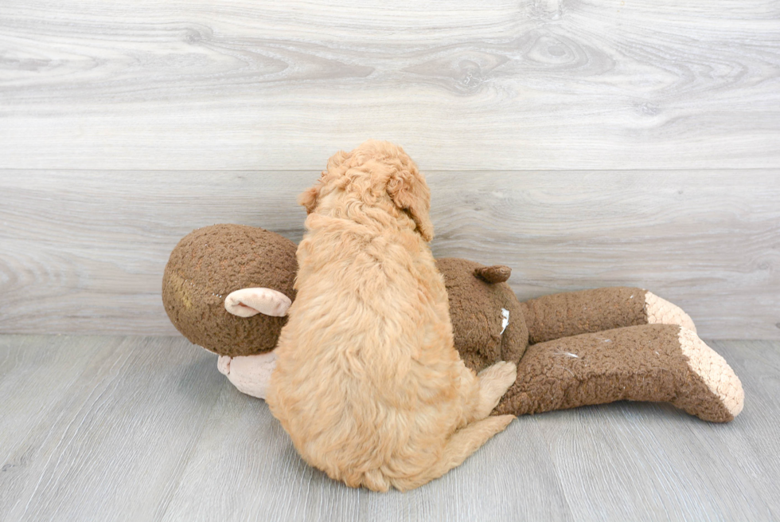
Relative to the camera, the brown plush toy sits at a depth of 654 mm.
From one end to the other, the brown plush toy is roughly 560 mm.
